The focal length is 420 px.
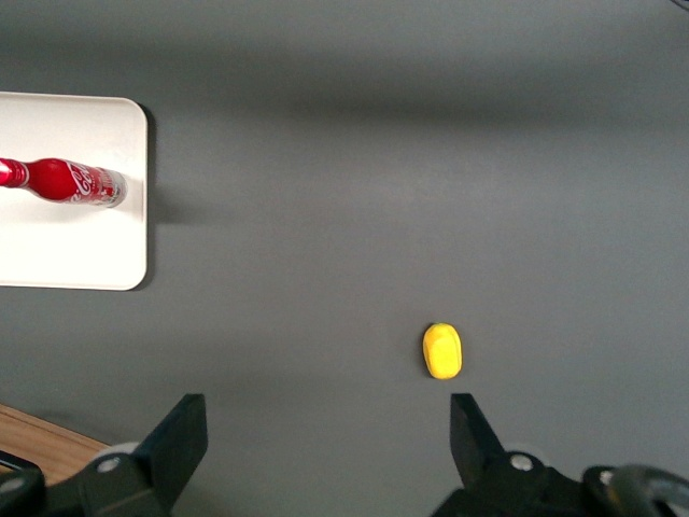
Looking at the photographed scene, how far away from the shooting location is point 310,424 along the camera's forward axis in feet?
2.031

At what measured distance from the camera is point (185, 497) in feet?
2.041

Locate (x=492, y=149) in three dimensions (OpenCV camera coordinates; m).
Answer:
(0.205, -0.158, 0.595)

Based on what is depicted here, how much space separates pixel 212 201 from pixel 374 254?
0.242 meters

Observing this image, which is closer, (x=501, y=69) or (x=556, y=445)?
(x=501, y=69)

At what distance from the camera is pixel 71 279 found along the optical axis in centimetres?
58.9

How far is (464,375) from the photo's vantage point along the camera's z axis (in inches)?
24.44

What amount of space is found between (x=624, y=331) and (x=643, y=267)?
10.0 cm

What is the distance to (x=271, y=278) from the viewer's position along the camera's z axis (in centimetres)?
60.0

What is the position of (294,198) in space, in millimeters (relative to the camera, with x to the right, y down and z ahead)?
(-79, -86, 592)

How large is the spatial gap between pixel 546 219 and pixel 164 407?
62.8cm

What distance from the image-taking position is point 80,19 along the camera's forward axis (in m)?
0.563

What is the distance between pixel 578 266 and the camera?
2.013 feet

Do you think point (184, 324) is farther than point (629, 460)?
No

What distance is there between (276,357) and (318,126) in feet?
1.109

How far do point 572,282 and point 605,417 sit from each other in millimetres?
219

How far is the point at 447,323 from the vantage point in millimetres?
613

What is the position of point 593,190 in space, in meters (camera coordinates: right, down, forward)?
(0.358, -0.101, 0.605)

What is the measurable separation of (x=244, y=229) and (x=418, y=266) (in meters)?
0.255

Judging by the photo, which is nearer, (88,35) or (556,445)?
(88,35)

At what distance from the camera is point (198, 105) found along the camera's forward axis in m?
0.577
